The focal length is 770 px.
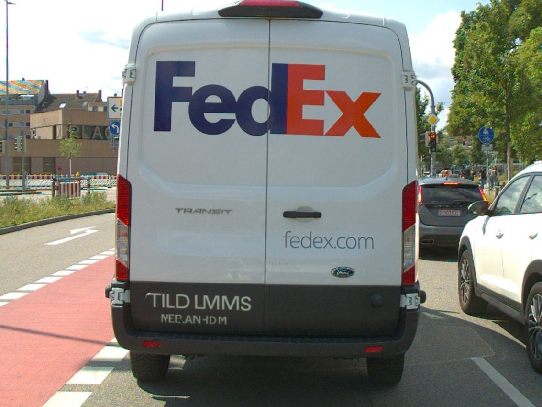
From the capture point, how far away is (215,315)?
4796 millimetres

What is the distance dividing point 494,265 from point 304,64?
3.84 meters

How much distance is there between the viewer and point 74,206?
26803mm

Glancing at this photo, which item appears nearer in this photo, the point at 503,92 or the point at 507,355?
the point at 507,355

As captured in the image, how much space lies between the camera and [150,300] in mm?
4723

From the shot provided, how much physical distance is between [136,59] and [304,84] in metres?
1.08

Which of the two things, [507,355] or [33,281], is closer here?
[507,355]

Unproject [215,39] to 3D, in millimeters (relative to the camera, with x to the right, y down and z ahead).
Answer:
(-347, -985, 4848)

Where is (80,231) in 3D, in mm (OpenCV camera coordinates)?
(-4710, 655, 19301)

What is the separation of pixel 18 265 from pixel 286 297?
887cm

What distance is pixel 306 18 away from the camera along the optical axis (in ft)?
15.8

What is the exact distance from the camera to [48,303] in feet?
30.0

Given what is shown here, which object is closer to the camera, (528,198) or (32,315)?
(528,198)

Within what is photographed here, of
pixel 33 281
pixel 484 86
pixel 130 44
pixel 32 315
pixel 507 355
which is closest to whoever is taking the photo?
pixel 130 44

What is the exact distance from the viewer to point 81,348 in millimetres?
6822

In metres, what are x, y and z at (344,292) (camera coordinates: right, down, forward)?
(0.44, 0.51, 4.69)

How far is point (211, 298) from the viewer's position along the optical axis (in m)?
4.74

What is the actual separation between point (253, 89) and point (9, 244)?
39.9 ft

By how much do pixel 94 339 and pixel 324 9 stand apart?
3.86 m

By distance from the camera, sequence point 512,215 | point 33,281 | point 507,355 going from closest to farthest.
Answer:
point 507,355 → point 512,215 → point 33,281

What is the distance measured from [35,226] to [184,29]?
1614 cm

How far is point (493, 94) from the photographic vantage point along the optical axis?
1943 cm

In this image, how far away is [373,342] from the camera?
185 inches
